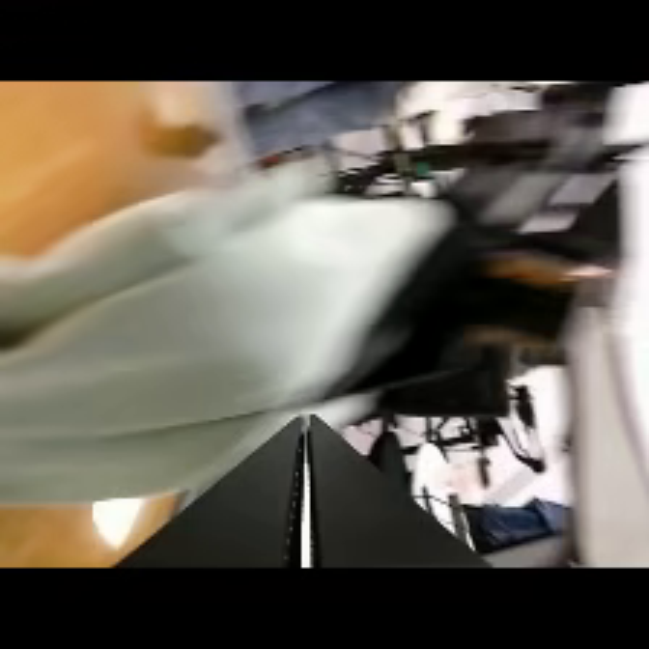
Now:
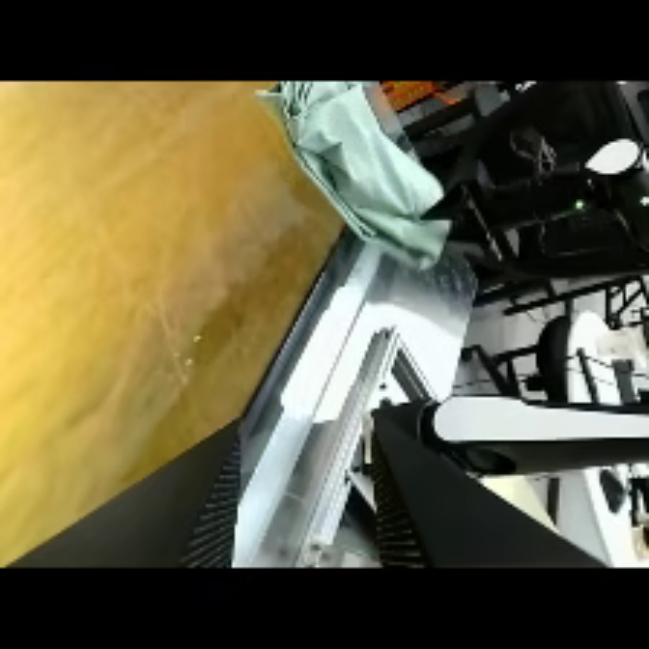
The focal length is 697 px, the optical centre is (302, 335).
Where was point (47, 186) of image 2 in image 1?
out of view
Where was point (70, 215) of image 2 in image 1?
out of view
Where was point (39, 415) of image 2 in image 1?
out of view
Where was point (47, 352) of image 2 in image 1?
out of view
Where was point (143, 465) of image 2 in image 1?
out of view
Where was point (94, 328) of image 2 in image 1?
out of view
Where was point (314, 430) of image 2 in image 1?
out of view
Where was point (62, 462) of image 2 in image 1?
out of view
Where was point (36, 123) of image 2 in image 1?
out of view
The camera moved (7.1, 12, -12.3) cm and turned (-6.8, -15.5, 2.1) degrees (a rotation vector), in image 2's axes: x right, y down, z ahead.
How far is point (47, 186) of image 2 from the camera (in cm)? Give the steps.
In image 1: out of view, so can't triangulate
Estimated depth ≈ 54.9 cm
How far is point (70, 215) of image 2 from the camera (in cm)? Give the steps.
In image 1: out of view, so can't triangulate
Estimated depth ≈ 56.2 cm
